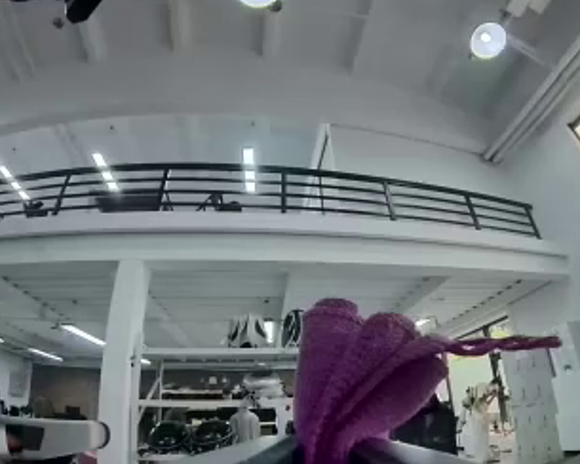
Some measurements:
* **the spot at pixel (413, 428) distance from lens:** 50.3 in.
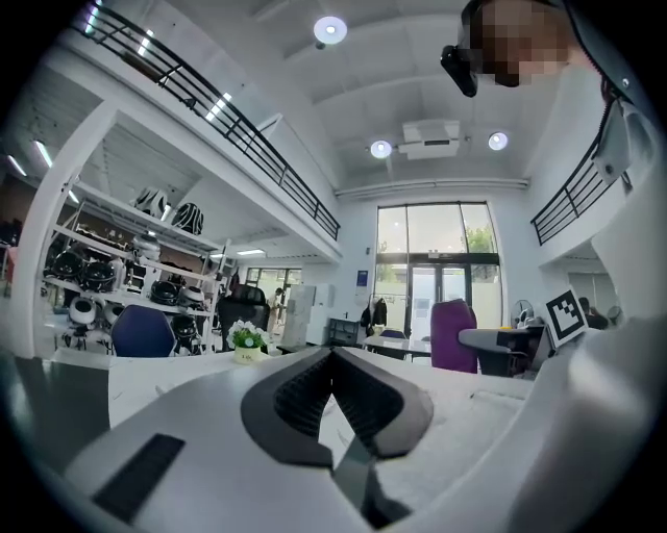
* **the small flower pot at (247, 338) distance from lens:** 23.4 in.
